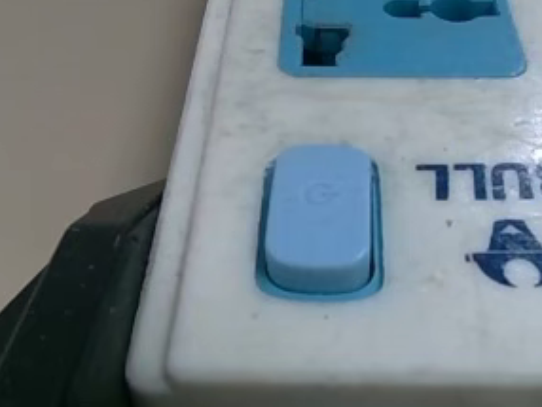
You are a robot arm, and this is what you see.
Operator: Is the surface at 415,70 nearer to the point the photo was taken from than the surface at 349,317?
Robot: No.
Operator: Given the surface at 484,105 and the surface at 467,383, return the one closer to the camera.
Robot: The surface at 467,383.
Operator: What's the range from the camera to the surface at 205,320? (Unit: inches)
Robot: 2.9 inches.
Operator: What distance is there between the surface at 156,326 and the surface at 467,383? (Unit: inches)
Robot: 1.2 inches.
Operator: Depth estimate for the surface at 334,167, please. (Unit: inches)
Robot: 3.2 inches.
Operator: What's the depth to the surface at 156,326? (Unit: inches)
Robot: 3.0 inches.
